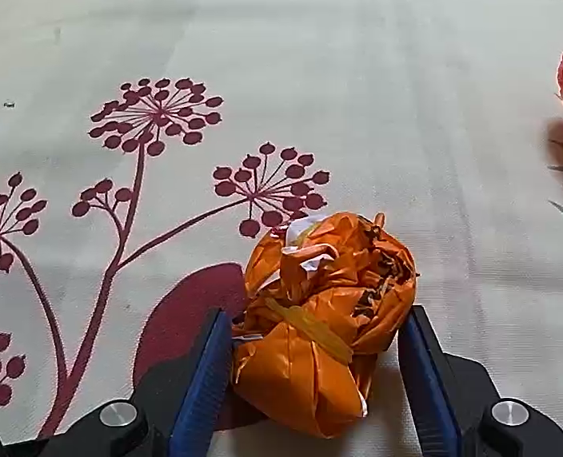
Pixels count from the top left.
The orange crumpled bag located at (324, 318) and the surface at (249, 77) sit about 15 centimetres from each other.
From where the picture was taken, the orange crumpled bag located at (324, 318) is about 11 centimetres away.
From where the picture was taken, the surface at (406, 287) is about 11 centimetres away.
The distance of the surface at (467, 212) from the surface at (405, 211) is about 2 centimetres.
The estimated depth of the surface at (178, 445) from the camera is 8 centimetres.
